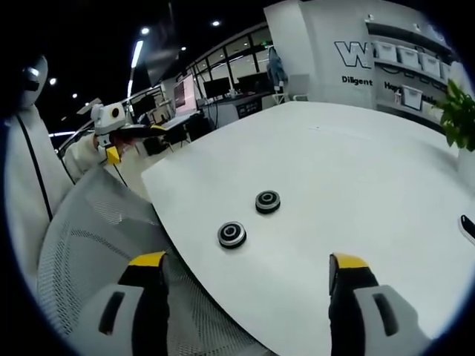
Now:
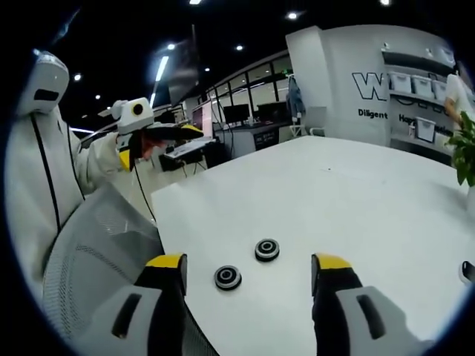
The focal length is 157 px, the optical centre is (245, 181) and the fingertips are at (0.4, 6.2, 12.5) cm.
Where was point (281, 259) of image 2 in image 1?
[283, 209]
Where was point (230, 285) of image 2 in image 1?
[234, 242]
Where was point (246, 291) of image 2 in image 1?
[251, 247]
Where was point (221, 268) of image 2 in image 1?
[224, 225]
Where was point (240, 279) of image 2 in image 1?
[244, 234]
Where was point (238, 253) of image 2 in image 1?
[238, 207]
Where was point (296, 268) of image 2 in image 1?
[298, 220]
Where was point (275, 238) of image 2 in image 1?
[274, 190]
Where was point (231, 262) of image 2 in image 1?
[233, 218]
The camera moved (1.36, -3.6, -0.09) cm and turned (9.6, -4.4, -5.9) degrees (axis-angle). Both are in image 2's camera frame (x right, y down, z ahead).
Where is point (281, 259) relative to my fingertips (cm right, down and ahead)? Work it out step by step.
In image 1: (283, 209)
Lens distortion: too large to triangulate
Depth by eye ≈ 24.2 cm
Right of the camera ≈ 6.3 cm
Down from the camera ≈ 13.3 cm
Offset = (right, down, depth) − fingertips = (6.3, 13.3, 24.2) − (0.4, 6.2, 12.5) = (5.9, 7.1, 11.7) cm
Would the fingertips close on that exact spot? no
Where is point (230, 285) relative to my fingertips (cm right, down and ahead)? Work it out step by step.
In image 1: (234, 242)
Lens distortion: too large to triangulate
Depth by eye ≈ 19.5 cm
Right of the camera ≈ -2.2 cm
Down from the camera ≈ 15.3 cm
Offset = (right, down, depth) − fingertips = (-2.2, 15.3, 19.5) − (0.4, 6.2, 12.5) = (-2.6, 9.1, 7.0) cm
Would the fingertips close on that exact spot? no
